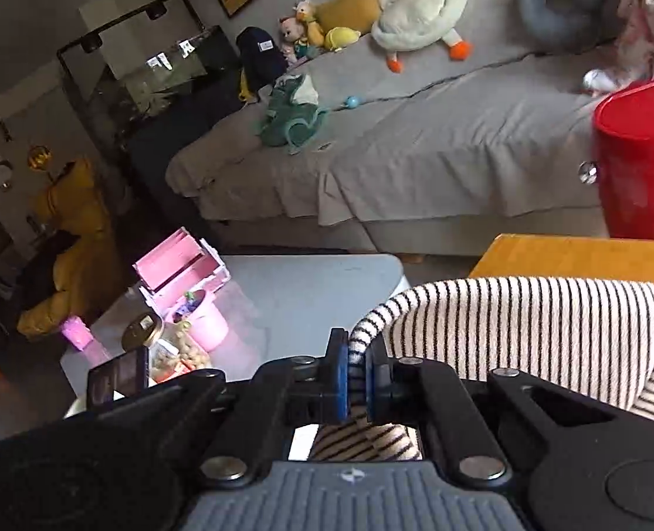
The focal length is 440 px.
The scene depth at pixel column 219, row 232 is 234 cm.
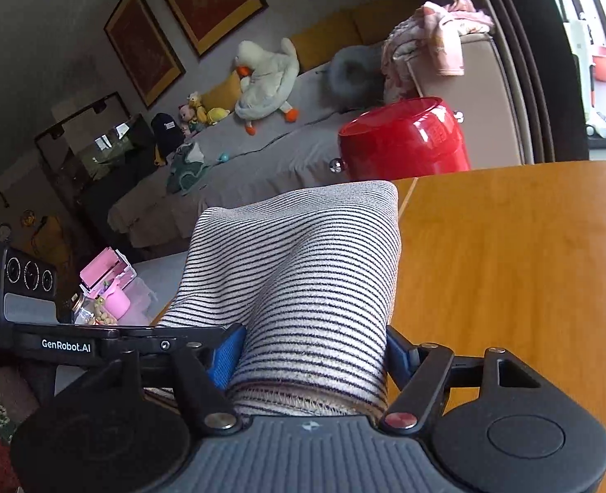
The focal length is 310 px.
The scene depth at pixel column 430, row 42 is 56 cm.
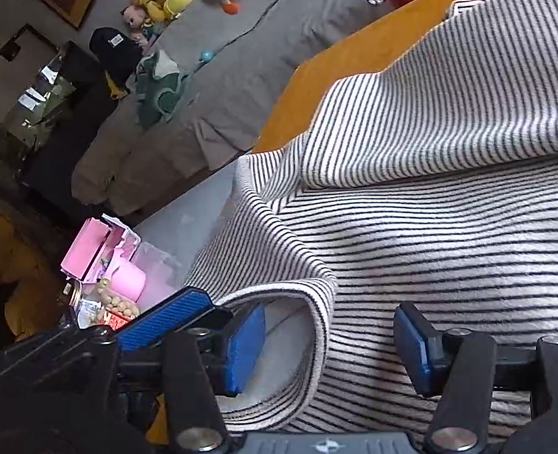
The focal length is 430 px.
The scene depth at pixel column 478, row 384 is 7 cm.
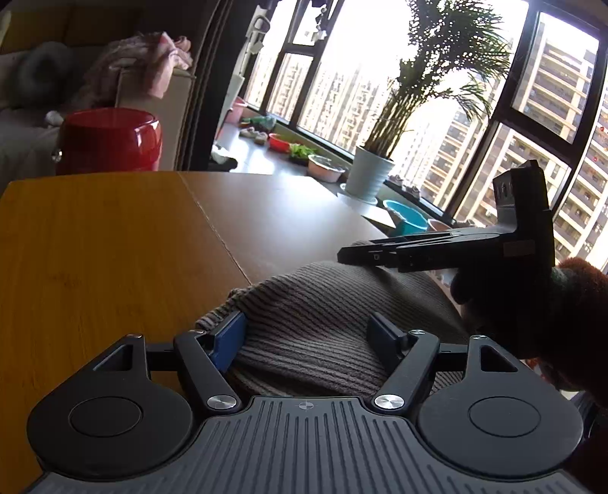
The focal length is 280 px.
The scene depth at pixel column 157, row 323 is 18 cm.
